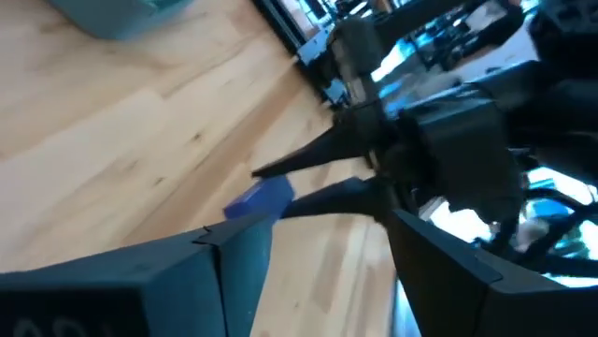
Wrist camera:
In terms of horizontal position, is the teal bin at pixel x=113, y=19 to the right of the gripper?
no

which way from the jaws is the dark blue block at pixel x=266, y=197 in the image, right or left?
left

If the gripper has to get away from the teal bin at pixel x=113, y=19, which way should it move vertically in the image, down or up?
down

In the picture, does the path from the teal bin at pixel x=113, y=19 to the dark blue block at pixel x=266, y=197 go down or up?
down

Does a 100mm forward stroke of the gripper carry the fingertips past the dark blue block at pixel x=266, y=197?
yes

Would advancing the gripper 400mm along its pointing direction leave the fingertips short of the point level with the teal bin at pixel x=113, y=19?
no

